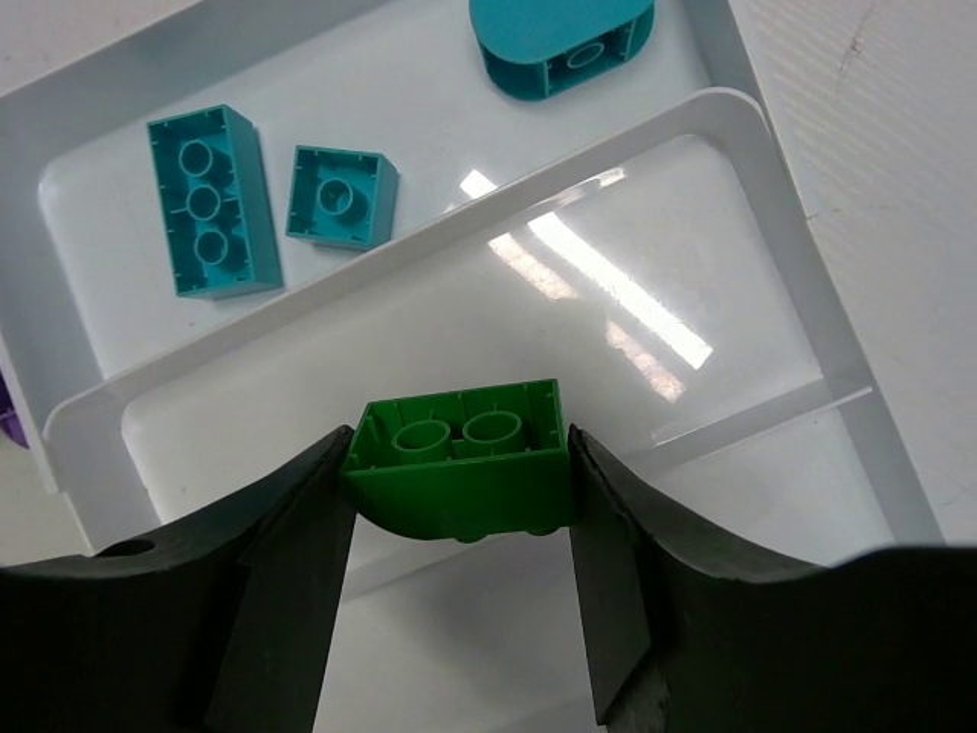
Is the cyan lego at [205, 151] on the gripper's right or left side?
left
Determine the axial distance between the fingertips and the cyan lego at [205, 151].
~117 mm
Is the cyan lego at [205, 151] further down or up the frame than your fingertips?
up
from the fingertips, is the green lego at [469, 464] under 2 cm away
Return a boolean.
false
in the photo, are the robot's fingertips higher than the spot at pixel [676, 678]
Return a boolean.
true
